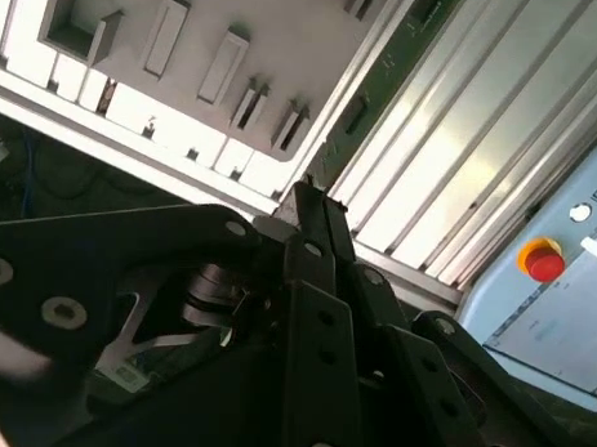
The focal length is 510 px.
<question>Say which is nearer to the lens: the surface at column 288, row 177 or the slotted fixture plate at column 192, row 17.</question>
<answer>The slotted fixture plate at column 192, row 17</answer>
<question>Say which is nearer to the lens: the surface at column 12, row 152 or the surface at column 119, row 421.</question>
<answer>The surface at column 119, row 421</answer>
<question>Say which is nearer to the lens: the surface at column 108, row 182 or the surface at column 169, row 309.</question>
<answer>The surface at column 169, row 309</answer>
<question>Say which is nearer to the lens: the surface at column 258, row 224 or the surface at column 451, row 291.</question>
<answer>The surface at column 258, row 224</answer>
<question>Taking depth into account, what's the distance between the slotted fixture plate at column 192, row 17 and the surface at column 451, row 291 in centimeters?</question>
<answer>34.2 cm</answer>
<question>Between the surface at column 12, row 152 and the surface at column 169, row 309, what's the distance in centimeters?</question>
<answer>136.2 cm</answer>
